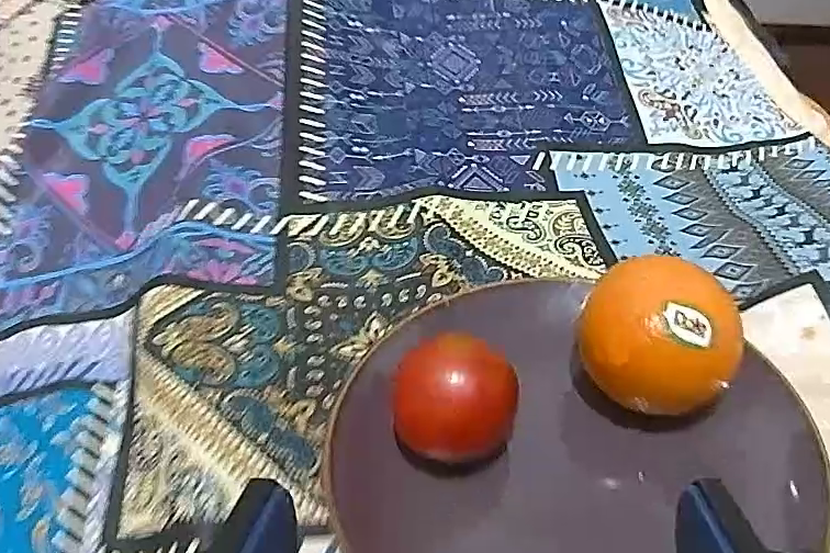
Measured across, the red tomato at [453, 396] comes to 0.044 m.
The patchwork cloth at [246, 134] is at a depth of 0.356 m.
